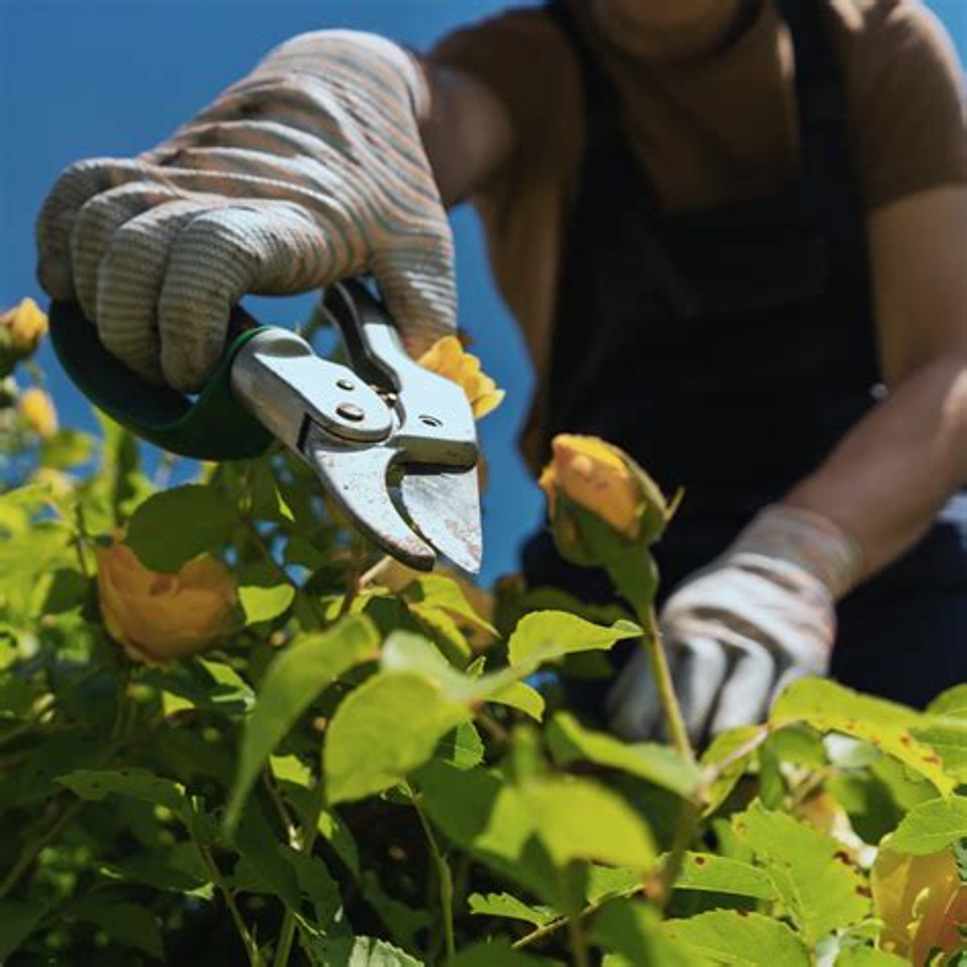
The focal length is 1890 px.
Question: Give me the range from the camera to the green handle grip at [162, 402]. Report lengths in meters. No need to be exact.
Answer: 0.71

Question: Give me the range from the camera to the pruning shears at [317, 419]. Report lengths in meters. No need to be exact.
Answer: 0.60

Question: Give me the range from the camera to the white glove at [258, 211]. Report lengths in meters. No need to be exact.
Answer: 0.73

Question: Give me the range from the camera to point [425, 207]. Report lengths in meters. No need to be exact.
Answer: 0.85

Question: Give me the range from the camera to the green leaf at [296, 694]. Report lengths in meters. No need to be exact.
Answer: 0.42

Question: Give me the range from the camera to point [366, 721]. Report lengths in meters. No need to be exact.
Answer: 0.43

